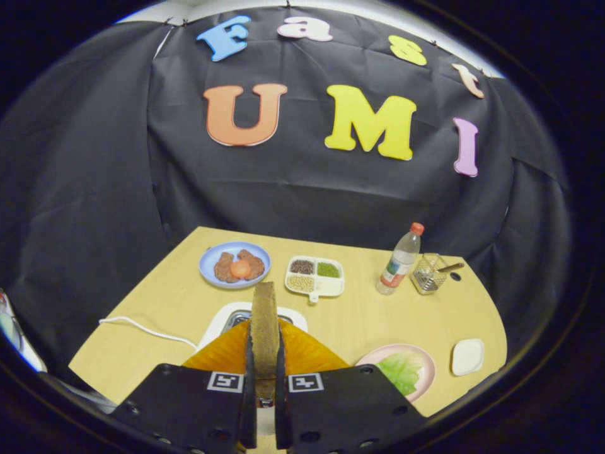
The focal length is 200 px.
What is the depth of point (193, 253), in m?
0.629
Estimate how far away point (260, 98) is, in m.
0.602
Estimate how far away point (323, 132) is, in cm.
64.3
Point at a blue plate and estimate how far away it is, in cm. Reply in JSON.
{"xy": [235, 246], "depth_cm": 65.0}
